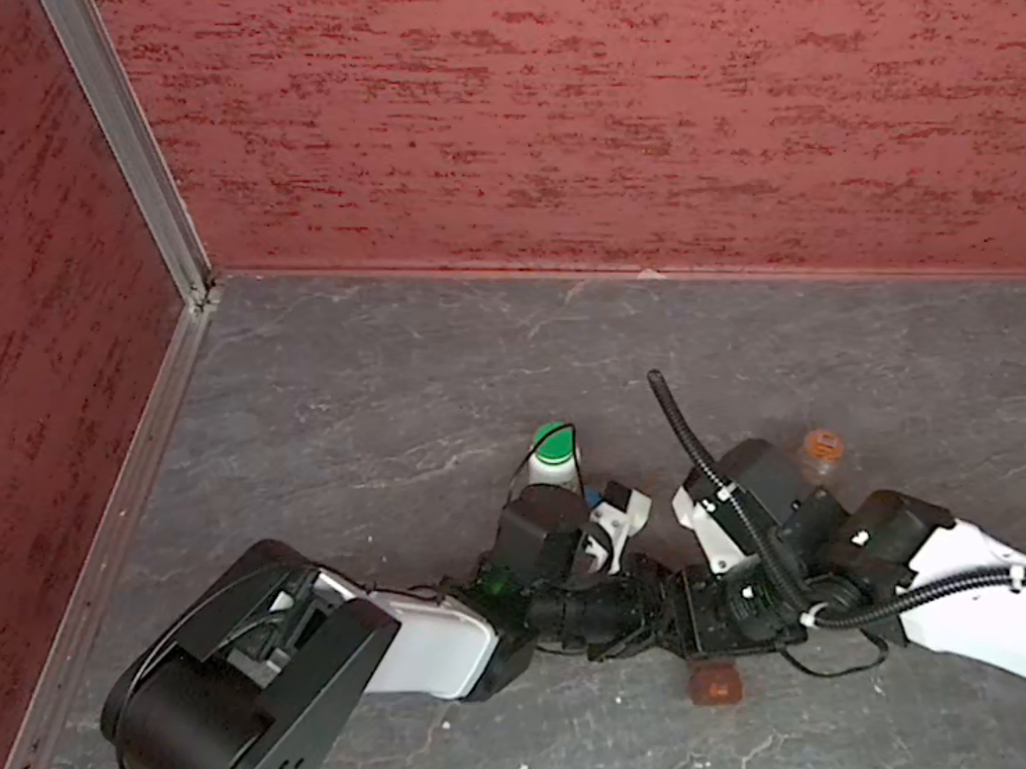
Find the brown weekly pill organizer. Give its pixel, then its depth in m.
(718, 683), 0.865 m
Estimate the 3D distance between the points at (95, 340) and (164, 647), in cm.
66.9
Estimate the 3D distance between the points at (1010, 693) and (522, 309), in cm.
67.4
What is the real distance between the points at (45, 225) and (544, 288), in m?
0.533
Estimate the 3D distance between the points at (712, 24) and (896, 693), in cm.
66.1
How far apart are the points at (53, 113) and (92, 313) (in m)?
0.206
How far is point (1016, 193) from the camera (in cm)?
117.0
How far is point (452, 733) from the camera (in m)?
0.893
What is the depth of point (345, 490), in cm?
105.7
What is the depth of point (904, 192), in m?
1.162
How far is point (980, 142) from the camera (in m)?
1.113
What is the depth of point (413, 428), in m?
1.103
